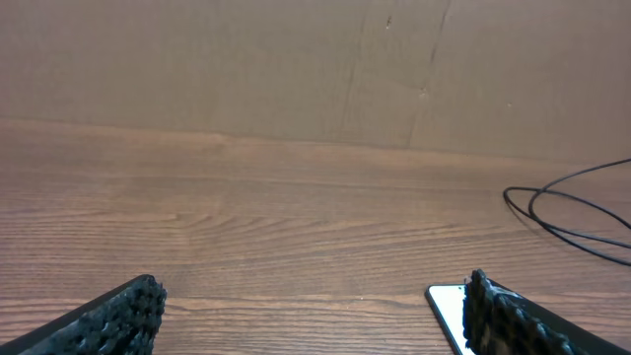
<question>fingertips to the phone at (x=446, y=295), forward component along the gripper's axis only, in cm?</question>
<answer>About 16.7 cm.</answer>
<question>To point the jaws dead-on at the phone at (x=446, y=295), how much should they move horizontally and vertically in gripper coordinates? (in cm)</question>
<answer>13.1 cm to the right / 17.6 cm down.</answer>
